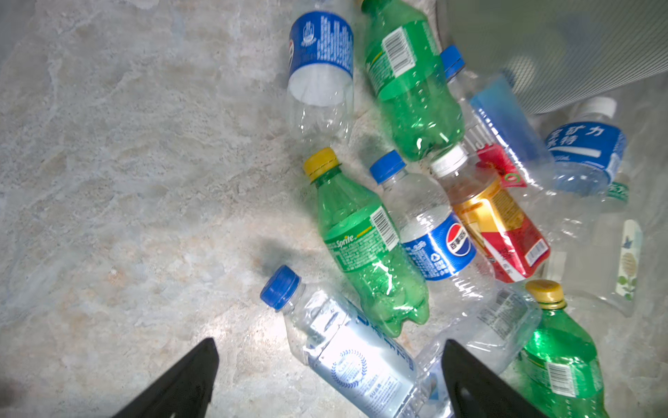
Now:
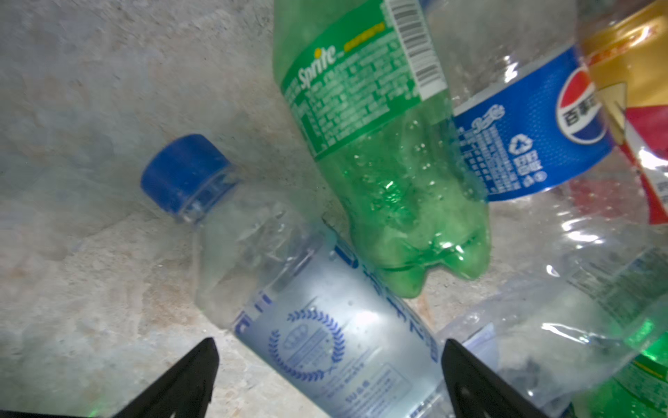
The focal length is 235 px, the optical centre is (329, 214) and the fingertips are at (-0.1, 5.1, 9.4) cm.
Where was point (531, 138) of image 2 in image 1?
[438, 254]
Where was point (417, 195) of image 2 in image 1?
[392, 287]
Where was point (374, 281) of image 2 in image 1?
[377, 330]
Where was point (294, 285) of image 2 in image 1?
[341, 337]
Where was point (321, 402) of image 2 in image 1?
[357, 400]
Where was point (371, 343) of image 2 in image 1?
[379, 363]
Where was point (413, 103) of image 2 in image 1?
[385, 253]
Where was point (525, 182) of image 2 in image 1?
[441, 273]
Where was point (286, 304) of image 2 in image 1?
[338, 347]
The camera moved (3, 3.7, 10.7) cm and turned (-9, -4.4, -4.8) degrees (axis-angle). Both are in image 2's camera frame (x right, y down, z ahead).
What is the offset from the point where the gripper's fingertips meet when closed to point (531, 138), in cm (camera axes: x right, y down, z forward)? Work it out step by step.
In image 1: (438, 254)
Lens distortion: small, but non-square pixels can throw off triangulation
Estimated depth ≈ 9.0 cm
Right of the camera = (x − centre x) × depth / focal length = (531 − 329) × 9.0 / 235 = 7.7 cm
Down from the camera = (y − centre y) × depth / focal length = (138 − 214) × 9.0 / 235 = -2.9 cm
Offset = (right, down, depth) − fingertips = (7.7, -2.9, 9.0) − (-0.1, 5.1, 9.4) = (7.8, -8.0, -0.4) cm
If I closed now, would that point be between the fingertips? no
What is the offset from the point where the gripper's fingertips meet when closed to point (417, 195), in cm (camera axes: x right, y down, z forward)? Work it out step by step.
In image 1: (392, 287)
Lens distortion: small, but non-square pixels can throw off triangulation
Estimated depth ≈ 8.5 cm
Right of the camera = (x − centre x) × depth / focal length = (417 − 329) × 8.5 / 235 = 3.2 cm
Down from the camera = (y − centre y) × depth / focal length = (195 − 214) × 8.5 / 235 = -0.7 cm
Offset = (right, down, depth) − fingertips = (3.2, -0.7, 8.5) − (-0.1, 5.1, 9.4) = (3.3, -5.8, -0.9) cm
If I closed now, would that point be between the fingertips? no
